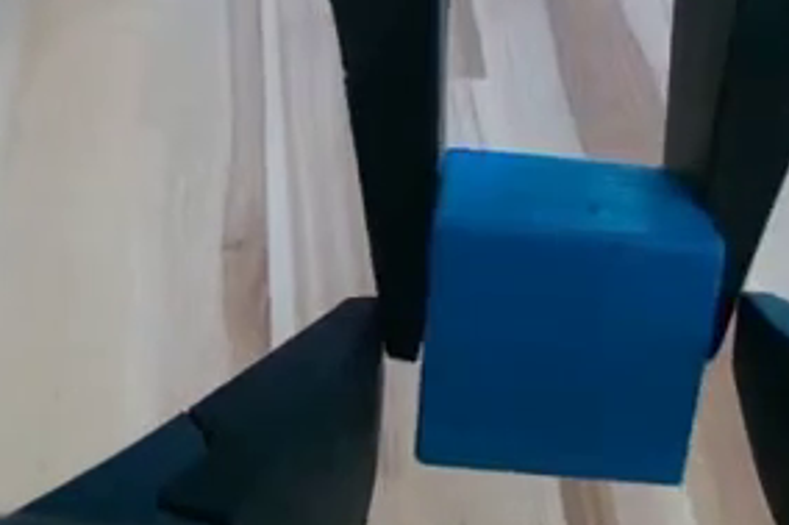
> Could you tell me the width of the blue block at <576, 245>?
Around 31 mm
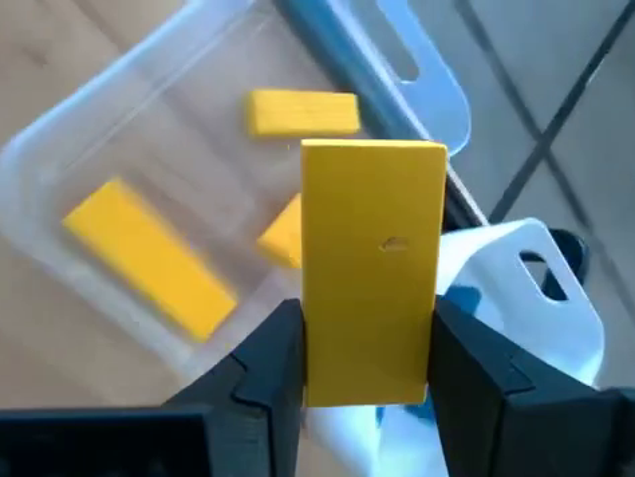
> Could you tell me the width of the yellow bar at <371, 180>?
Around 26 mm
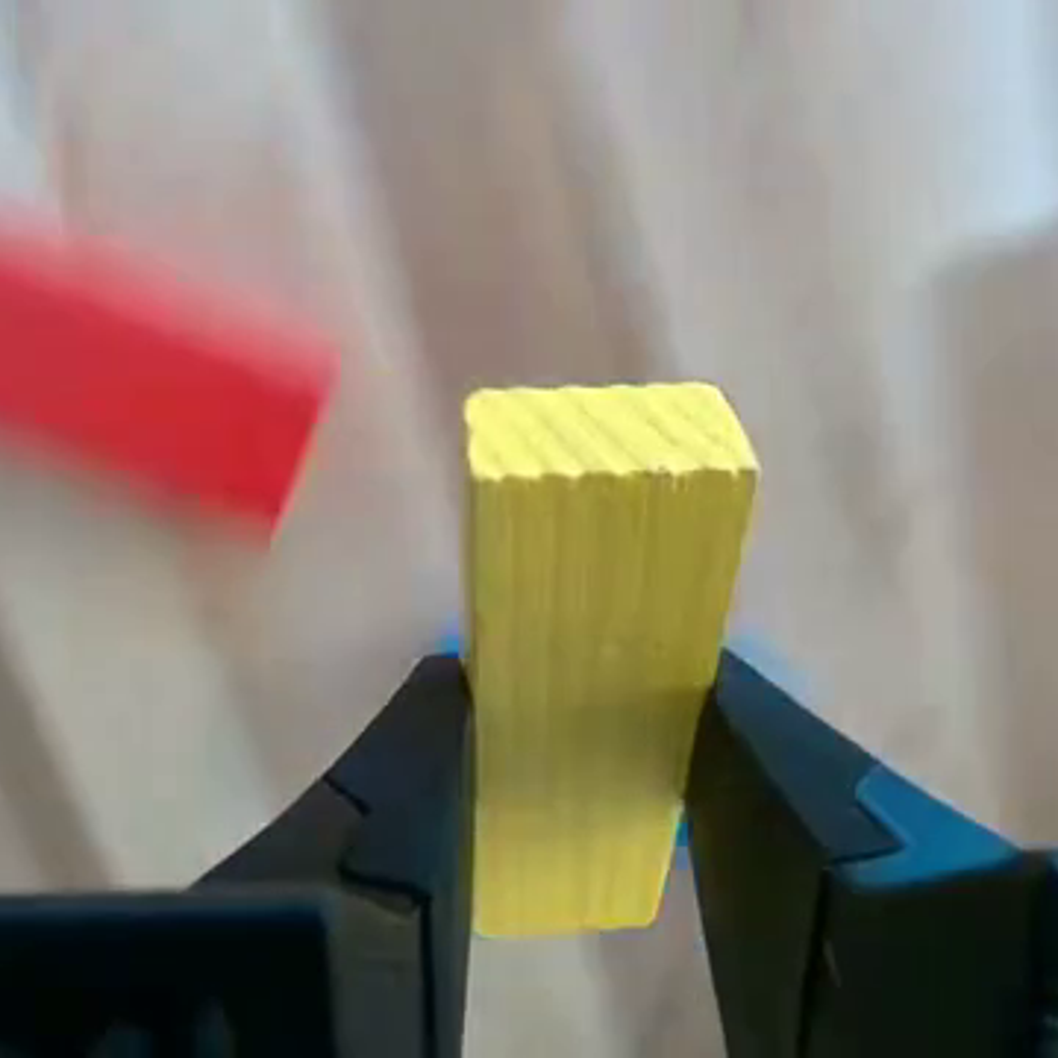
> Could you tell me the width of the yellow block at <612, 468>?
Around 23 mm
